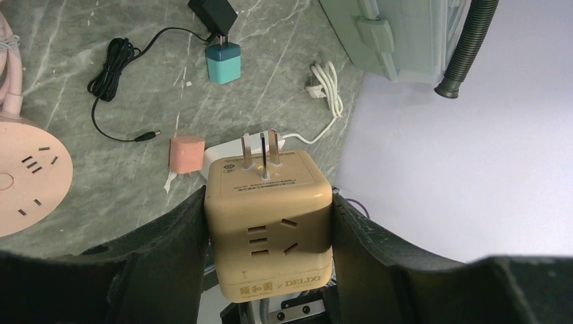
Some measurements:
**Question:** Does the tan cube adapter at (267, 199) fail to be nearer the lens than the teal adapter at (221, 53)?
(a) no
(b) yes
**Answer:** (a)

**Question:** At a constant speed, which of the tan cube adapter at (267, 199) or the teal adapter at (221, 53) would the camera reach sooner if heading straight for it?
(a) the teal adapter
(b) the tan cube adapter
**Answer:** (b)

